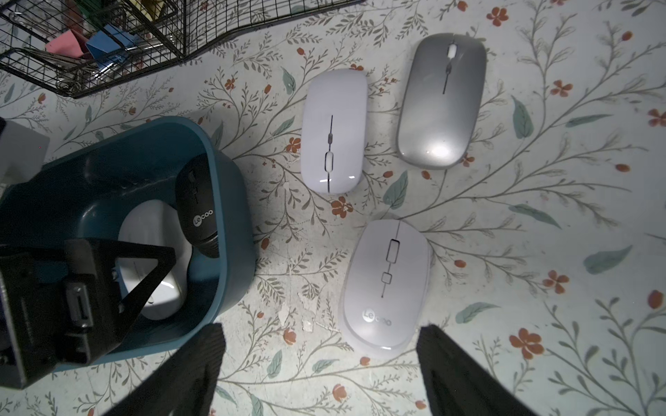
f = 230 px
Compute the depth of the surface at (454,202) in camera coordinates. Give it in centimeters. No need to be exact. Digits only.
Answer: 19
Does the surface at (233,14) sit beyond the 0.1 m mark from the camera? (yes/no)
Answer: yes
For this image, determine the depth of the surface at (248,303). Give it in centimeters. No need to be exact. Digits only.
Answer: 22
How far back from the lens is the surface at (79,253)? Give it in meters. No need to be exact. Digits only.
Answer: 0.14
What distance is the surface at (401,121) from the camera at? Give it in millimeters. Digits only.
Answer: 196
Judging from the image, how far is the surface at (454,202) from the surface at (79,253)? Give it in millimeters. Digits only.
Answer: 265
